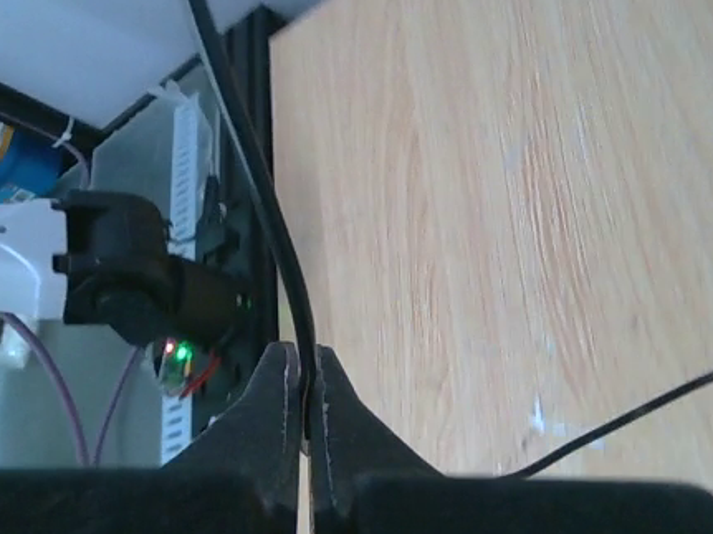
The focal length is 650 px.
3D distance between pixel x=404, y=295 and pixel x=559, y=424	0.13 meters
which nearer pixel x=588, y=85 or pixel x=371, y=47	pixel x=588, y=85
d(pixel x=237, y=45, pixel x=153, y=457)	0.40 meters
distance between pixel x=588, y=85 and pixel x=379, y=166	0.15 meters
